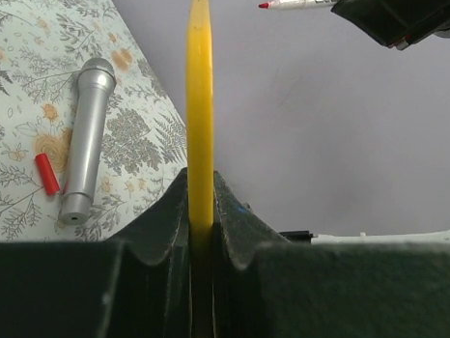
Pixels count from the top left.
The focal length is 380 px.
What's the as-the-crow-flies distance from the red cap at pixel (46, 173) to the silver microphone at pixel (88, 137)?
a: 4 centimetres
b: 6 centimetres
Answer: b
